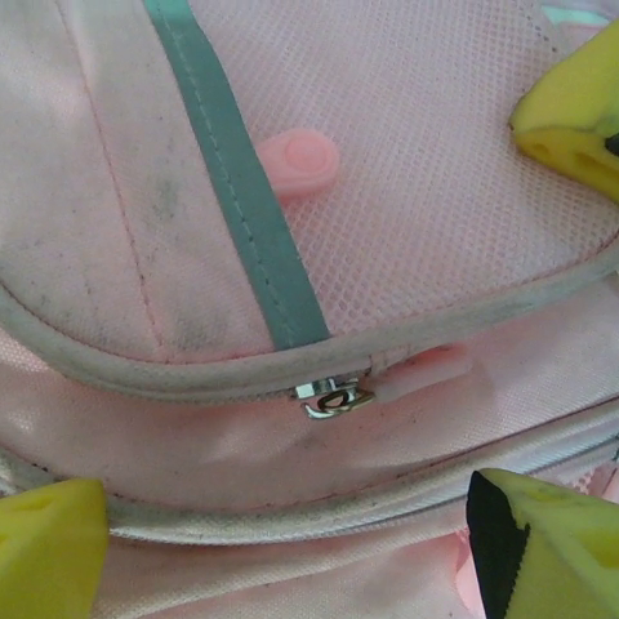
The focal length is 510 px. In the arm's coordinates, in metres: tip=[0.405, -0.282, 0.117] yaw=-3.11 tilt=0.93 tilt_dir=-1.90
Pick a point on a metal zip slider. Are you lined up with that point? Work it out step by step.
Metal zip slider: at (338, 397)
Spot straight below the gripper: (289, 498)
Gap right in the picture ≈ 0.004 m
Gap up in the picture ≈ 0.016 m
Picture right, in the arm's axes = (cos(yaw), sin(yaw)) = (cos(-3.11), sin(-3.11)) = (-1.000, -0.032)
Picture up, in the arm's axes = (-sin(yaw), cos(yaw)) = (0.032, -1.000)
Move = gap right * picture right + gap up * picture up = 0.004 * (-1.000, -0.032) + 0.016 * (0.032, -1.000) = (-0.003, -0.016) m
Target = tip + move = (0.405, -0.282) + (-0.003, -0.016) = (0.402, -0.298) m
Length of the move = sqrt((-0.003)^2 + (-0.016)^2) = 0.016 m
Lined up (within 0.02 m)? 0.016 < 0.02, so yes
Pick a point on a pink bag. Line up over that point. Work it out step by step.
Pink bag: at (134, 194)
Spot straight below the gripper: (289, 498)
Gap right in the picture ≈ -0.034 m
Gap up in the picture ≈ 0.053 m
Picture right, in the arm's axes = (cos(yaw), sin(yaw)) = (cos(-3.11), sin(-3.11)) = (-1.000, -0.032)
Picture up, in the arm's axes = (-sin(yaw), cos(yaw)) = (0.032, -1.000)
Move = gap right * picture right + gap up * picture up = -0.034 * (-1.000, -0.032) + 0.053 * (0.032, -1.000) = (0.036, -0.052) m
Target = tip + move = (0.405, -0.282) + (0.036, -0.052) = (0.441, -0.334) m
Length of the move = sqrt(0.036^2 + (-0.052)^2) = 0.063 m
Already lined up (within 0.02 m)? 0.063 >= 0.02, so no
